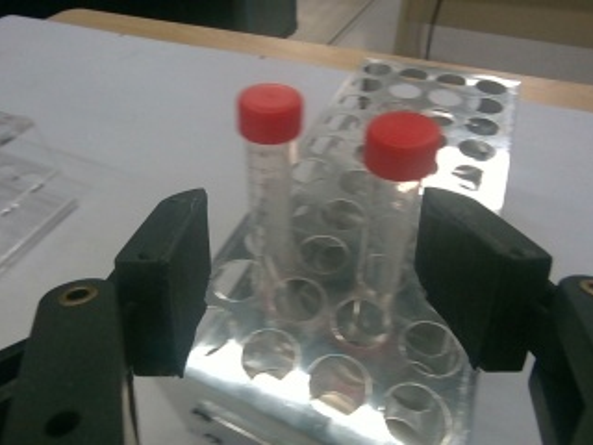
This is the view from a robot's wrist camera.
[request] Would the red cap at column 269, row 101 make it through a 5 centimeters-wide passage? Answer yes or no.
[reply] Yes.
